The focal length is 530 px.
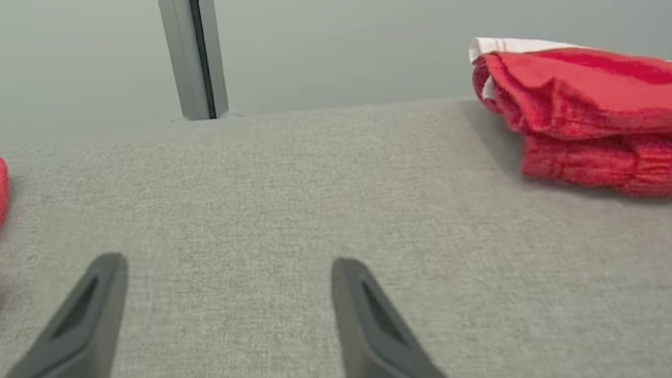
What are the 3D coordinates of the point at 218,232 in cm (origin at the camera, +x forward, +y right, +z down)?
(24.9, -5.8, 2.0)

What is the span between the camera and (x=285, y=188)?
11.24 inches

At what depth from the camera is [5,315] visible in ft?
0.65

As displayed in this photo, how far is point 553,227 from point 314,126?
17.4 cm

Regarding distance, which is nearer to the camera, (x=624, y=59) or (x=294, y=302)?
(x=294, y=302)

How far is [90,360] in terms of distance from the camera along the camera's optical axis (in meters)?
0.07

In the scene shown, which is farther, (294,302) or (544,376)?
(294,302)

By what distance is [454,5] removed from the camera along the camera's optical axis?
63.9 centimetres

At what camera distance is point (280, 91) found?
2.211 feet

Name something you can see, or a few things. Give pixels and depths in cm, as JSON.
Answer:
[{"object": "folded garment", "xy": [664, 133], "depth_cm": 26.1}]

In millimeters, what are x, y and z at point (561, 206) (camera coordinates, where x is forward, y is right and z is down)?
(268, 104, 9)

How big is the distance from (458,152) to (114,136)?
0.24 meters

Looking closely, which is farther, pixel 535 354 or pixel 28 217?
pixel 28 217

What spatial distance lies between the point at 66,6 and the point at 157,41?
0.11 metres

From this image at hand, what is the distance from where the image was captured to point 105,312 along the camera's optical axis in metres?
0.08

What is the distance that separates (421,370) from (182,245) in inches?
7.11

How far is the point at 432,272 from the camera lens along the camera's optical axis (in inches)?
8.88

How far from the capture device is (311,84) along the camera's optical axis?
0.67 meters
